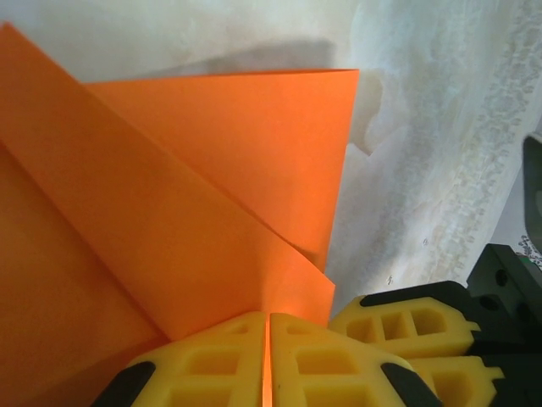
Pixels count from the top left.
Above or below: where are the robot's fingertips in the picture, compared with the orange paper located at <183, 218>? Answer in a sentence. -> The robot's fingertips appear below the orange paper located at <183, 218> in the picture.
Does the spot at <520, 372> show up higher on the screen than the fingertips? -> No.
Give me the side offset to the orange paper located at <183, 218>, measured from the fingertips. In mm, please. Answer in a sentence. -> To line the gripper up with the orange paper located at <183, 218>, it needs to move 17 millimetres left.
